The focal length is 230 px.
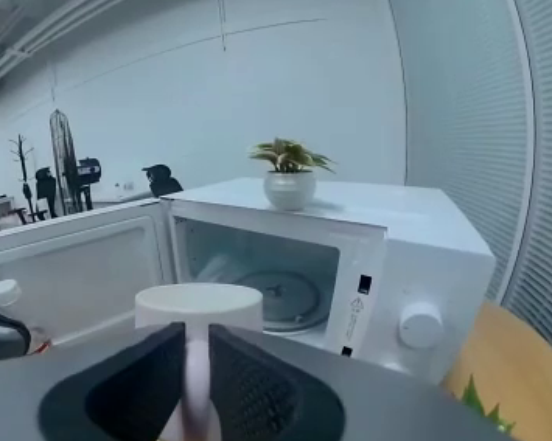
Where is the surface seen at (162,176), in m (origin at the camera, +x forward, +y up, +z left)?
(1.682, 0.354, 0.883)

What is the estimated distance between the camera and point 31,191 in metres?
2.18

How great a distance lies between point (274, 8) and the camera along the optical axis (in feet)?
5.45

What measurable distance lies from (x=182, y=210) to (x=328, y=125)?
176.8 cm

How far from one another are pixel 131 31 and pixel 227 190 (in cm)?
269.5

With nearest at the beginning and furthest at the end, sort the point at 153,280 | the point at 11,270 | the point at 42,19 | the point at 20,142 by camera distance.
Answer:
the point at 11,270 → the point at 153,280 → the point at 42,19 → the point at 20,142

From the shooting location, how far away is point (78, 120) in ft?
6.58

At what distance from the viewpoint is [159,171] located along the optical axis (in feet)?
5.50

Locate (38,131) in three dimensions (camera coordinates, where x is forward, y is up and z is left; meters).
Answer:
(2.027, 1.267, 3.197)

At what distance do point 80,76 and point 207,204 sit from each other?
313.4 centimetres

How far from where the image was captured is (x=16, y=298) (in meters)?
0.17

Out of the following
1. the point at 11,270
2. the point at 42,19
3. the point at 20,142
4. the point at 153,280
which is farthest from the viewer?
the point at 20,142

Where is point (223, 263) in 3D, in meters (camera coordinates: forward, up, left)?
(0.558, -0.105, 0.125)

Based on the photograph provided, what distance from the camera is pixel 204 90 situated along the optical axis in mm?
1890

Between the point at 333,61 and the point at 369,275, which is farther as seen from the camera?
the point at 333,61

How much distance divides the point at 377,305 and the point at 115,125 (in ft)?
9.08

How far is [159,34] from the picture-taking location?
5.713ft

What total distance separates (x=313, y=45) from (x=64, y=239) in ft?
7.12

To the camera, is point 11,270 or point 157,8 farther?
point 157,8

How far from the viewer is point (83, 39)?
1.72m

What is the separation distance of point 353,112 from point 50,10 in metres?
3.55

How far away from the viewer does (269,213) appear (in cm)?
29.1
